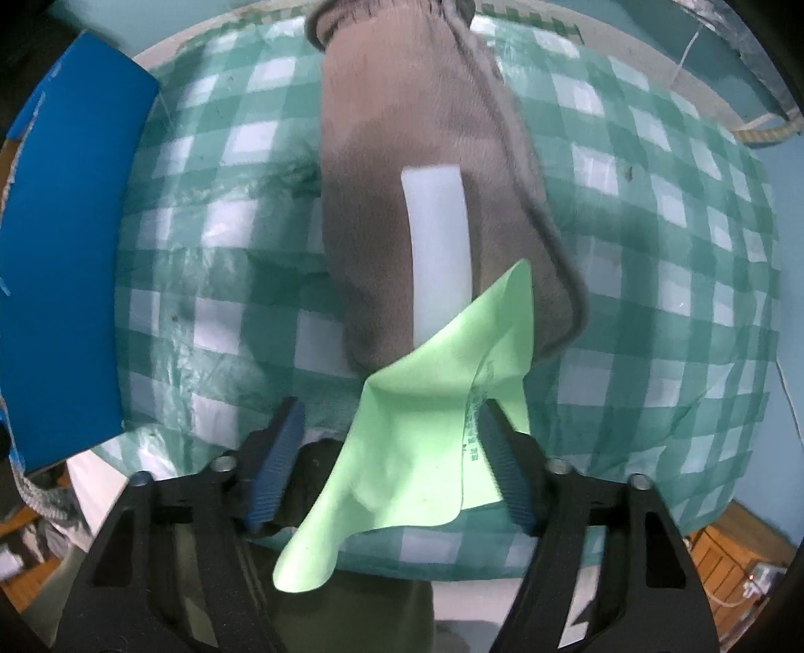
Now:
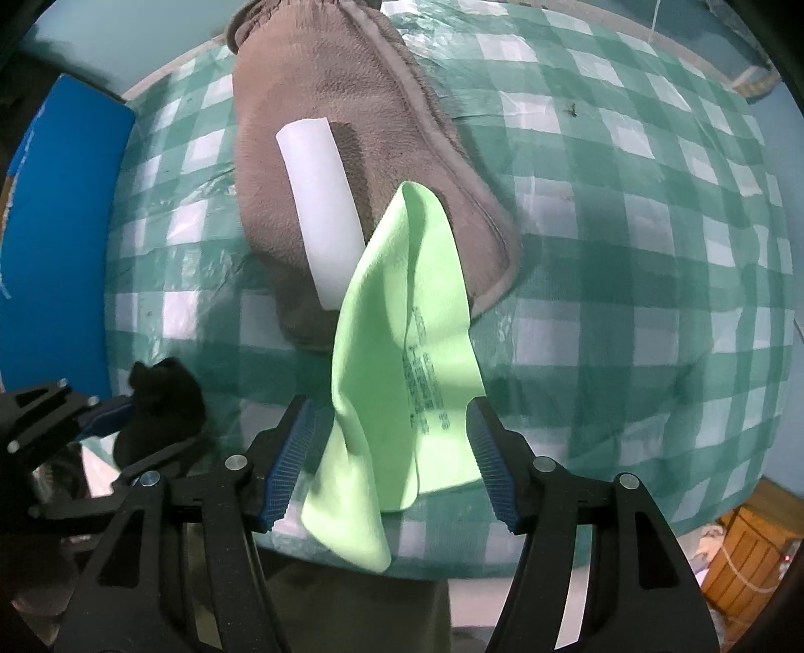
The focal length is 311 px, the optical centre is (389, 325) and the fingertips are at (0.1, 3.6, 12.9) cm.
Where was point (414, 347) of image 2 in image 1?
[477, 387]
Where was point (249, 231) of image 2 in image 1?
[336, 261]
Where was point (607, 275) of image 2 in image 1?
[637, 332]
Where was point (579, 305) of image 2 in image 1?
[612, 356]
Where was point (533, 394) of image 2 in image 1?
[566, 428]
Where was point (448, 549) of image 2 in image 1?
[476, 555]
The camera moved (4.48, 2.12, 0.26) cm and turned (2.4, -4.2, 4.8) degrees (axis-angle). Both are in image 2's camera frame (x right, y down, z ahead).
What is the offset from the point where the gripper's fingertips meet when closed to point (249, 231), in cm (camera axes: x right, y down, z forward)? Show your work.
Match in image 1: (336, 261)
Lens distortion: too large to triangulate
Estimated depth: about 11.7 cm
Right of the camera: about -5.9 cm
Down from the camera: about -4.0 cm
Offset = (right, down, depth) - fingertips = (-5.9, -4.0, 11.7) - (0.1, 3.6, 12.9) = (-6.0, -7.6, -1.2) cm
Between the fingers? no
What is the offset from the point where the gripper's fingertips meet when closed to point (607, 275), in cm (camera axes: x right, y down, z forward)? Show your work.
Match in image 1: (637, 332)
Lens distortion: too large to triangulate
Estimated depth: about 12.2 cm
Right of the camera: about 10.6 cm
Down from the camera: about -2.4 cm
Offset = (right, down, depth) - fingertips = (10.6, -2.4, 12.2) - (0.1, 3.6, 12.9) = (10.5, -6.0, -0.7) cm
Between the fingers? no
